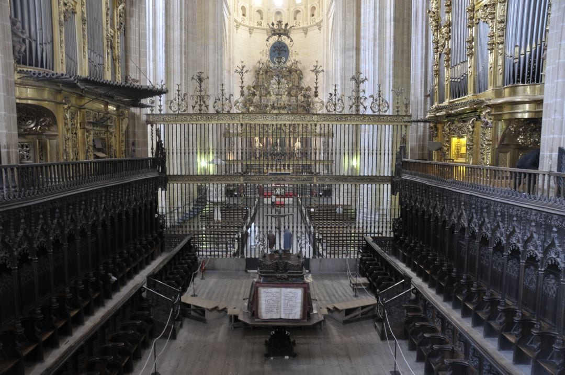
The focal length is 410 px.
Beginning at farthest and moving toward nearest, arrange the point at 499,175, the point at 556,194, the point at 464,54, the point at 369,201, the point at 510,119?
1. the point at 369,201
2. the point at 464,54
3. the point at 510,119
4. the point at 499,175
5. the point at 556,194

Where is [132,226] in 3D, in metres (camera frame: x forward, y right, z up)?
(12.39, -4.55, -1.17)

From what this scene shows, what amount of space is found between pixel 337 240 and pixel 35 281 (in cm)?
1231

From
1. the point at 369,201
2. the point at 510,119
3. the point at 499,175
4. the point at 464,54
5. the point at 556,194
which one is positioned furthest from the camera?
the point at 369,201

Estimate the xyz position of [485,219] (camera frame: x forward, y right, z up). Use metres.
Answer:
(8.21, 4.07, -0.64)

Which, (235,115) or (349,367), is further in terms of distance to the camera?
(235,115)

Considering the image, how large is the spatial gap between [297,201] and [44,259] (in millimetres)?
11320

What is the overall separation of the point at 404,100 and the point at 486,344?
13977mm

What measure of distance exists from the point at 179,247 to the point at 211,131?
54.9ft

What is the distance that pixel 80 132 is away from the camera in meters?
11.7

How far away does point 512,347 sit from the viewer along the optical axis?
703 cm

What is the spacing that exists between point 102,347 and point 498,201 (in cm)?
772

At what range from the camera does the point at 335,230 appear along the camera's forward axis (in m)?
16.3

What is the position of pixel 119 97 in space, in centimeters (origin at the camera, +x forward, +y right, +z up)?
(1346, -537, 298)

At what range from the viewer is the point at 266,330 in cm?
1040

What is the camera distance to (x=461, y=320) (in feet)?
27.5

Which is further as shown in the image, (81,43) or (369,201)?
(369,201)

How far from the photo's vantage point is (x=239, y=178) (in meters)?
14.7

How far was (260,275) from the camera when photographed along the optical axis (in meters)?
9.68

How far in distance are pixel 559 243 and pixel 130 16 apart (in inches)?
624

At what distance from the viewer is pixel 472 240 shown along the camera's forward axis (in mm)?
9156

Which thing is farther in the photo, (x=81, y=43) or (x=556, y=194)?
(x=81, y=43)

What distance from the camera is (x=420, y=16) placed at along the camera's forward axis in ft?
52.4
